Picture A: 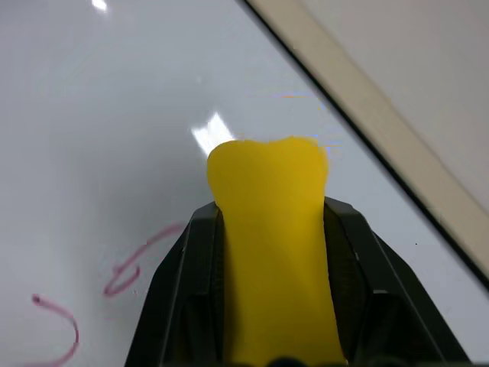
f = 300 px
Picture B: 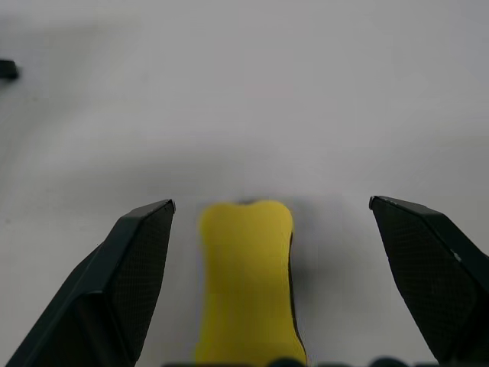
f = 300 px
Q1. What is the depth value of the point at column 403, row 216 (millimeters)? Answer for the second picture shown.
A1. Close to 82mm.

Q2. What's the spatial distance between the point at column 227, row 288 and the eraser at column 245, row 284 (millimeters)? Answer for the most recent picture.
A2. Best guess: 7mm.

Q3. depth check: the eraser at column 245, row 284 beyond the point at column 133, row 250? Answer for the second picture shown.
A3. yes

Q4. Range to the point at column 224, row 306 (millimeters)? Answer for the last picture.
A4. About 108mm.

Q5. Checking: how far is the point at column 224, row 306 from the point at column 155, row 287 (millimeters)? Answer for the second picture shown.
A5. roughly 35mm

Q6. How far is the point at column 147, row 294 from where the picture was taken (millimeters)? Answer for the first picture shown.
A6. 63mm, roughly.

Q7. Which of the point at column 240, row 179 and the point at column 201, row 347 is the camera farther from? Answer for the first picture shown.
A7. The point at column 240, row 179 is more distant.

